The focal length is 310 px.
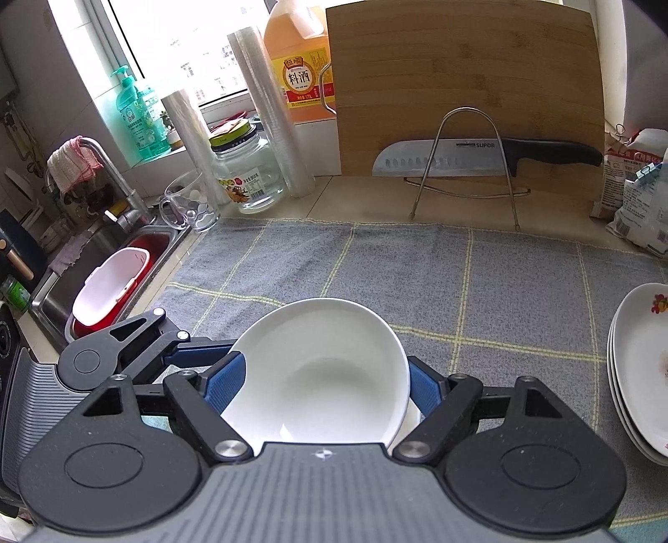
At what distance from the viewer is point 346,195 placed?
473 millimetres

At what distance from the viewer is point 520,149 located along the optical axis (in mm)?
268

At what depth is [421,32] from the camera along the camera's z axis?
0.865 ft

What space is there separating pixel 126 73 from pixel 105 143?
210mm

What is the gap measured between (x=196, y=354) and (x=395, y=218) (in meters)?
0.317

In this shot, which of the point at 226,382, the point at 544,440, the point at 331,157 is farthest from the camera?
the point at 331,157

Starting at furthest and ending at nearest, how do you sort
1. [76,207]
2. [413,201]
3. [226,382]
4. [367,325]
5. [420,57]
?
[76,207] > [413,201] > [420,57] > [367,325] > [226,382]

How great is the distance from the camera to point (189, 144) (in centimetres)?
47.9

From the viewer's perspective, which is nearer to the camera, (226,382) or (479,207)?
(226,382)

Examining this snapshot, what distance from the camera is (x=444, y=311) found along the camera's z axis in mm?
291

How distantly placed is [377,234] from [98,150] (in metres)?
0.616

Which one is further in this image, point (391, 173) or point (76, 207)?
point (76, 207)

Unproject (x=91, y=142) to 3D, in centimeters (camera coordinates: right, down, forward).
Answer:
(-50.3, -31.2, 48.1)

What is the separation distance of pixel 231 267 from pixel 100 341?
0.286 m

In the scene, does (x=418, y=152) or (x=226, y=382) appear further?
(x=418, y=152)

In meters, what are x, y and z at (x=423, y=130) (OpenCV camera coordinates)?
(0.120, -0.186, 0.326)

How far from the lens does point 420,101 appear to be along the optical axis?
31.0cm

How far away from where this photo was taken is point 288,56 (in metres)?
0.378

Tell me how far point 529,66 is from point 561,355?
0.314 metres

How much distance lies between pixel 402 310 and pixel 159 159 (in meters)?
0.684

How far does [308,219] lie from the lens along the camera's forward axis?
443 mm

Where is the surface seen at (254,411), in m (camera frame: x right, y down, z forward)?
(-0.034, 0.063, 0.143)

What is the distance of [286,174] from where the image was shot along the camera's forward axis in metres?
0.482
